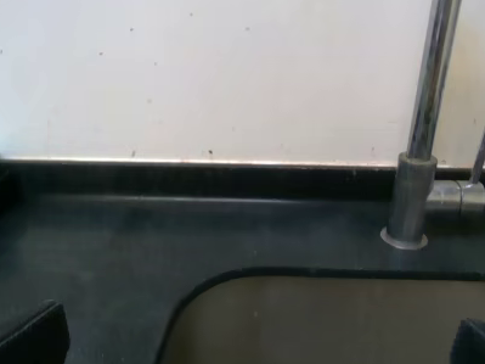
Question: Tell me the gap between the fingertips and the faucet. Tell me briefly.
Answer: Close to 34.0 centimetres.

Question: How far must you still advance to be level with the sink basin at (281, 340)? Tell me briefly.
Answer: Around 20.3 centimetres to go.

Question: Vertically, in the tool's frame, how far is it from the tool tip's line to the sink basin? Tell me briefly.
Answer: Approximately 23.5 centimetres down.

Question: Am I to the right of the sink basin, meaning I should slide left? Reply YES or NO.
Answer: NO

